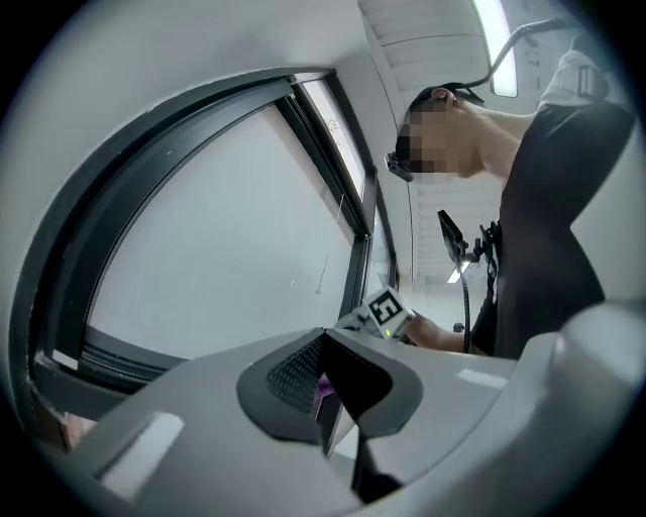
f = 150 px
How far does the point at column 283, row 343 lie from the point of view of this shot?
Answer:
81 mm.
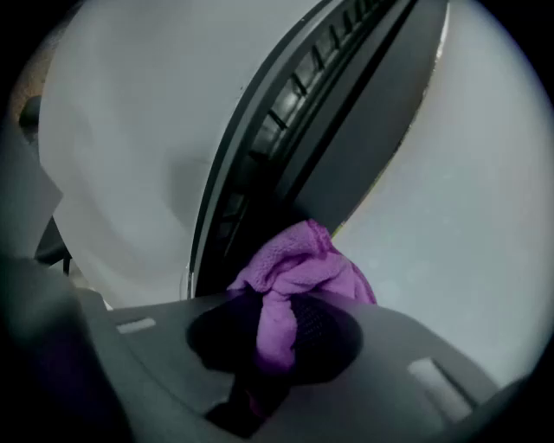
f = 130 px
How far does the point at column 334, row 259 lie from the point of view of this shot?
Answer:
80 mm.
